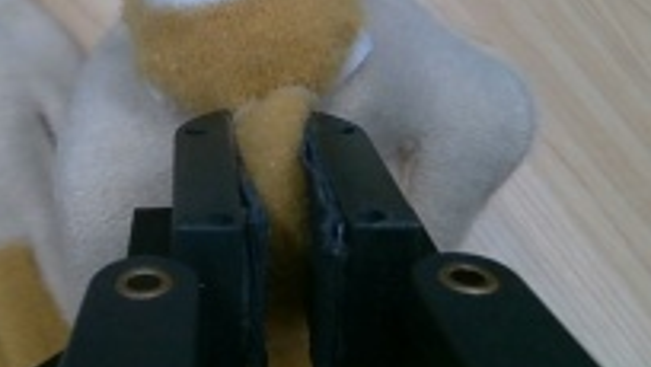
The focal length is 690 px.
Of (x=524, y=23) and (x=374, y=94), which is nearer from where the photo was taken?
(x=374, y=94)

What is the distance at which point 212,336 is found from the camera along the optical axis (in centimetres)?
7.8

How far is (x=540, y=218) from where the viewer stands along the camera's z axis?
258mm

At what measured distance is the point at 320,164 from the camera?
93 mm

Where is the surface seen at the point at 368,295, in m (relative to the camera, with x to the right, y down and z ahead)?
(0.004, 0.012, 0.080)

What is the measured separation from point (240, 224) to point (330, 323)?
0.02 m

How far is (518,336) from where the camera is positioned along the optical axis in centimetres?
6.6

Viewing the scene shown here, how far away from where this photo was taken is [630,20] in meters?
0.29

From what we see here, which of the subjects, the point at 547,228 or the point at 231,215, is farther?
the point at 547,228

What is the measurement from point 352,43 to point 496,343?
8.7 cm

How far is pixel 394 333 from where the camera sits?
0.08 meters

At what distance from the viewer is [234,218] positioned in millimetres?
77

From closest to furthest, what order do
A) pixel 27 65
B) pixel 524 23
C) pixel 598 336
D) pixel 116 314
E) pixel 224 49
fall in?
pixel 116 314 < pixel 224 49 < pixel 27 65 < pixel 598 336 < pixel 524 23

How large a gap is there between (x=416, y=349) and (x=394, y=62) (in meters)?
0.09

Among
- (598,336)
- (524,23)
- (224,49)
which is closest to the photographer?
(224,49)

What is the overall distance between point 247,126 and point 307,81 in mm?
24

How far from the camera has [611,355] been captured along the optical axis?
248 millimetres

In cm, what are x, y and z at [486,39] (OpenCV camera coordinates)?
(6.0, -5.5, 27.5)

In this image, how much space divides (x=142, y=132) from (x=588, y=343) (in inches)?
6.79

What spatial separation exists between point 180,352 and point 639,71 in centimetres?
26.9

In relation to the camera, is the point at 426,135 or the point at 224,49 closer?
the point at 224,49

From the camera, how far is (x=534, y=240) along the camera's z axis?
25.5cm

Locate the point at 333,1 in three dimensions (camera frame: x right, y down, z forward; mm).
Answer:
(1, -35, 134)
